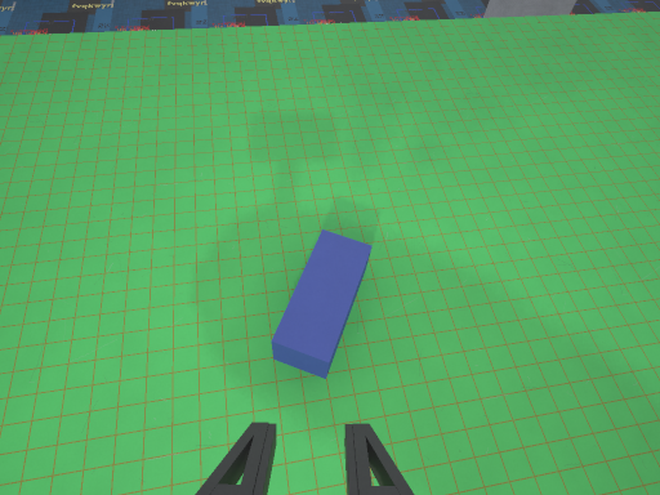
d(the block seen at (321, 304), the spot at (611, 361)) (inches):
7
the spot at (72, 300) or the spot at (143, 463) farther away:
spot at (72, 300)
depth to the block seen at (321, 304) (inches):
10
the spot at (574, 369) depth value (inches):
10
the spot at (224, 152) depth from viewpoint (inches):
14
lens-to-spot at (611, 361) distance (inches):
11
